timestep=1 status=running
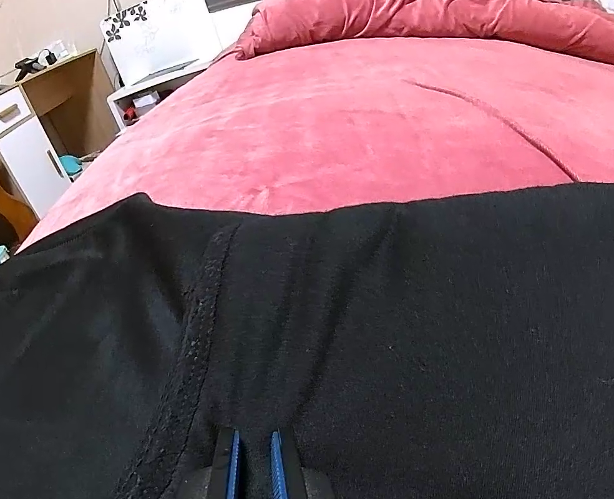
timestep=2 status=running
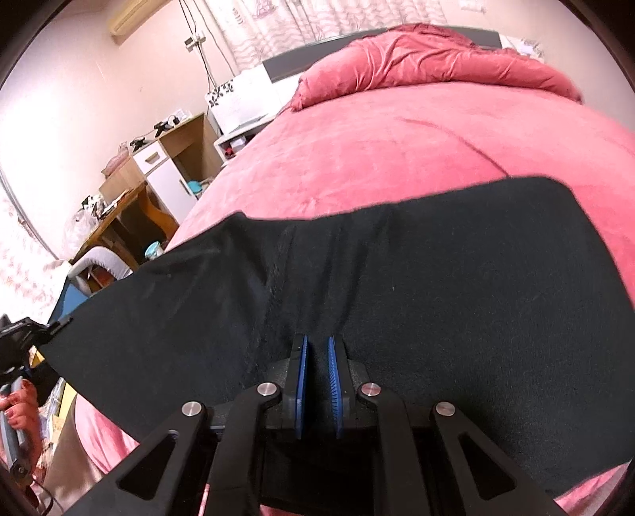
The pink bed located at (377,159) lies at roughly 293 millimetres from the camera.
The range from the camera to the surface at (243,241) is 203 millimetres.
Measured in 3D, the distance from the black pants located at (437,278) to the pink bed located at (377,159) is 229 millimetres.
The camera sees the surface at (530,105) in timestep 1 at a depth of 365 millimetres.
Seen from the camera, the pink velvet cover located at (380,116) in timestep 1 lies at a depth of 363 millimetres.
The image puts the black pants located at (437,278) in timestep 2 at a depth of 128 millimetres.
